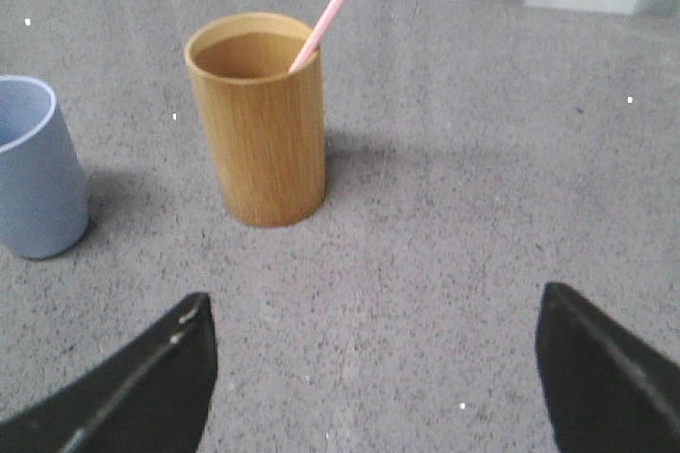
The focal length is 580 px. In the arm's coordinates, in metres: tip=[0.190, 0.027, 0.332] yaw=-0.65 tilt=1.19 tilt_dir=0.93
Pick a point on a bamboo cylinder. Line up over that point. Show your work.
Bamboo cylinder: pixel (261, 111)
Going straight down, the gripper lands: below the image
Offset right in the image ≈ -0.073 m
Offset up in the image ≈ 0.216 m
Image right, in the arm's axes = (cos(yaw), sin(yaw)) = (cos(-0.65), sin(-0.65)) = (0.796, -0.605)
Image up, in the arm's axes = (-sin(yaw), cos(yaw)) = (0.605, 0.796)
Move = offset right × image right + offset up × image up = -0.073 × (0.796, -0.605) + 0.216 × (0.605, 0.796) = (0.073, 0.216) m
New position = tip + move = (0.190, 0.027) + (0.073, 0.216) = (0.263, 0.243) m
Distance to move = √(0.073² + 0.216²) = 0.228 m
Already lined up (within 0.02 m)? 0.228 ≥ 0.02, so no
